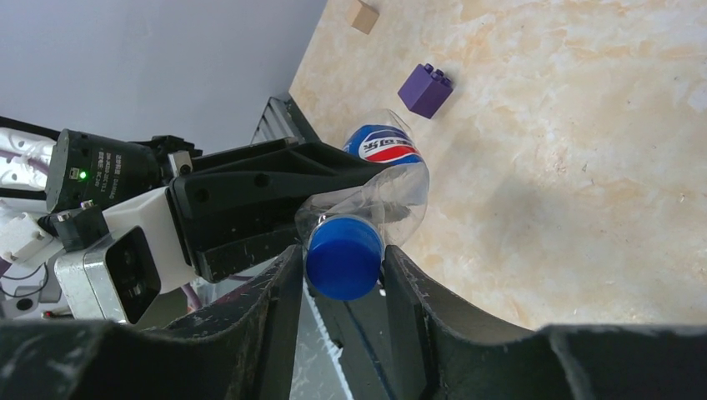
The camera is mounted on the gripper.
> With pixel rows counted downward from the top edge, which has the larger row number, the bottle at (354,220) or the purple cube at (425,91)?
The bottle
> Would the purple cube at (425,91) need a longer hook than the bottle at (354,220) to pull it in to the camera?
Yes
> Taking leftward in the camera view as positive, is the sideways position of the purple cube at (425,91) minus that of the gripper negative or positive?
Negative
